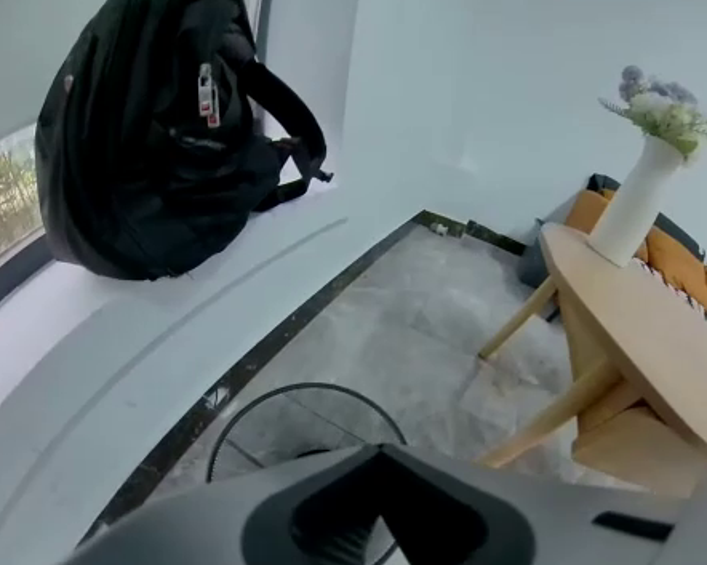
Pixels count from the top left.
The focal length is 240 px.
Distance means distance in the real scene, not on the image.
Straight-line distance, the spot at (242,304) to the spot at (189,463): 365 mm.
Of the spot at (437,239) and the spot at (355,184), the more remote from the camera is the spot at (437,239).
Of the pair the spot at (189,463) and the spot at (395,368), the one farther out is the spot at (395,368).
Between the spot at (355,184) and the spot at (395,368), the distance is 515 mm.
